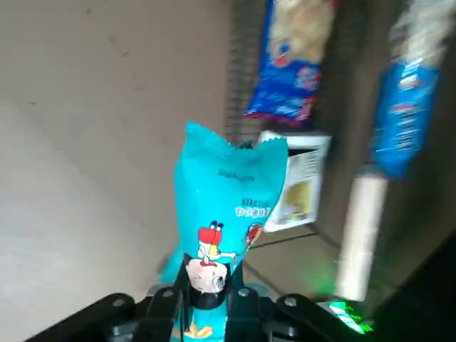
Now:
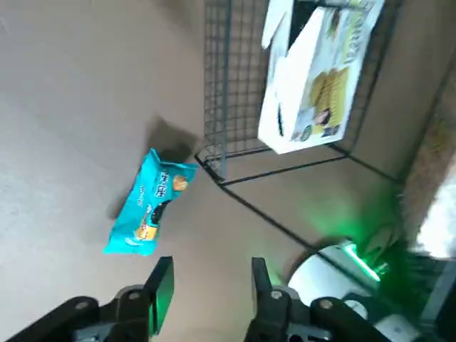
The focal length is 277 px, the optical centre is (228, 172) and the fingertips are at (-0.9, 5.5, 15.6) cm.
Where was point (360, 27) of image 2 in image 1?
[315, 158]
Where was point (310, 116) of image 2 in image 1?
[288, 209]
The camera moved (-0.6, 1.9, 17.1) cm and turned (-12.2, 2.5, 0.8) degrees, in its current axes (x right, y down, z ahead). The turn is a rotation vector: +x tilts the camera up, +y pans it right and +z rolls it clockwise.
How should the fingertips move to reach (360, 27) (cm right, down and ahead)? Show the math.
In image 1: (315, 158)
Lens distortion: small
With the camera's turn undone = (315, 158) rotated by (12.2, -2.5, -0.8) degrees = (304, 97)
Shift in y = 97 - 27 = 70 px
Pixels from centre = 97 - 172 = -75 px
Depth = (focal length * move down - pixels from centre * move ahead) / shift = (277 * 1.9 - (-75) * 17.1) / 70 = (526.3 - (-1282.5)) / 70 = 1808.8 / 70 = 25.8 cm
Right of the camera ≈ 12.5 cm
Down from the camera ≈ -13.6 cm
From the fingertips = (right, down, depth) - fingertips = (12.5, -13.6, 25.8) - (-0.9, 5.5, 15.6) = (13.4, -19.1, 10.2) cm
Between the fingers? no
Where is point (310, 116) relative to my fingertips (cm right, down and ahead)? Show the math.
In image 1: (288, 209)
Lens distortion: small
With the camera's turn undone = (288, 209) rotated by (12.2, -2.5, -0.8) degrees = (275, 149)
Shift in x = 275 - 310 = -35 px
Pixels from centre = 275 - 228 = 47 px
Depth = (focal length * move right - pixels from centre * move ahead) / shift = (277 * (-0.6) - 47 * 17.1) / (-35) = (-166.2 - 803.7) / (-35) = -969.9 / (-35) = 27.7 cm
Right of the camera = (x - centre x) * depth / focal length = (310 - 228) * 27.7 / 277 = 8.2 cm
Down from the camera = (y - centre y) * depth / focal length = (116 - 172) * 27.7 / 277 = -5.6 cm
From the fingertips = (right, down, depth) - fingertips = (8.2, -5.6, 27.7) - (-0.9, 5.5, 15.6) = (9.1, -11.1, 12.1) cm
Between the fingers? no
